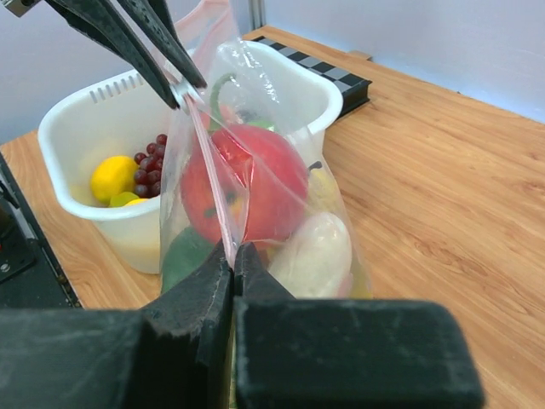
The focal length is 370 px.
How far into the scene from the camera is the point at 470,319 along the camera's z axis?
0.394 m

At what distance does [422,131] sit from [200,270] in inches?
23.34

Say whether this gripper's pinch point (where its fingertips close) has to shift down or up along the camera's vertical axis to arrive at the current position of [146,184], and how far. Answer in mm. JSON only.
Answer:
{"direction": "up", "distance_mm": 45}

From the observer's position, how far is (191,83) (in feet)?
0.504

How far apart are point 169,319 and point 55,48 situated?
2.719 ft

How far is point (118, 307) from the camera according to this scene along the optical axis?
1.402 ft

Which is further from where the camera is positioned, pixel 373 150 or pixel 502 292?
pixel 373 150

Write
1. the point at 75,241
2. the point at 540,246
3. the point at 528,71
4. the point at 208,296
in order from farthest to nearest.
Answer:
the point at 528,71
the point at 75,241
the point at 540,246
the point at 208,296

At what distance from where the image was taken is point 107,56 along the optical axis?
777 mm

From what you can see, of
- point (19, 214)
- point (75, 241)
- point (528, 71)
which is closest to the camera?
point (75, 241)

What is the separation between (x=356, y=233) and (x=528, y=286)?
0.632 ft

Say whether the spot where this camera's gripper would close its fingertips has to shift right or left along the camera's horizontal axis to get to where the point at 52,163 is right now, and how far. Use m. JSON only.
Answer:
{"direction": "left", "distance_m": 0.234}

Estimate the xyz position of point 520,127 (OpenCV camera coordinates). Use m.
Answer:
(0.398, -0.124, 0.605)

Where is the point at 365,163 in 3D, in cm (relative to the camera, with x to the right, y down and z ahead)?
(14.3, -6.4, 57.3)

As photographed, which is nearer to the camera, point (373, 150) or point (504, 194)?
point (504, 194)

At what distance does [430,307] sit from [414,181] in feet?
1.770

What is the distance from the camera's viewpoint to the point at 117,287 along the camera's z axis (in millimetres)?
446

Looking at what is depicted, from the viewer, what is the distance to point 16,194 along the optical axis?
0.597 m

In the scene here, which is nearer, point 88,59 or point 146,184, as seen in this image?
point 146,184

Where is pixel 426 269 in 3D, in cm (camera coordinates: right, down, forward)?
(17.9, 7.6, 43.8)

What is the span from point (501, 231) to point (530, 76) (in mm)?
307

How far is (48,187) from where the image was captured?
58.5 centimetres

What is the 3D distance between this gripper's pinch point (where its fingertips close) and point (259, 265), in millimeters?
37

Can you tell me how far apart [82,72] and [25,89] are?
0.116 m

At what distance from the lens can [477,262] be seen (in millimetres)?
441

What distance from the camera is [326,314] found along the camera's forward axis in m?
0.034

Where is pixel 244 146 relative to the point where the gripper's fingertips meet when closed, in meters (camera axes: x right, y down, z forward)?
(0.000, -0.046, 0.035)
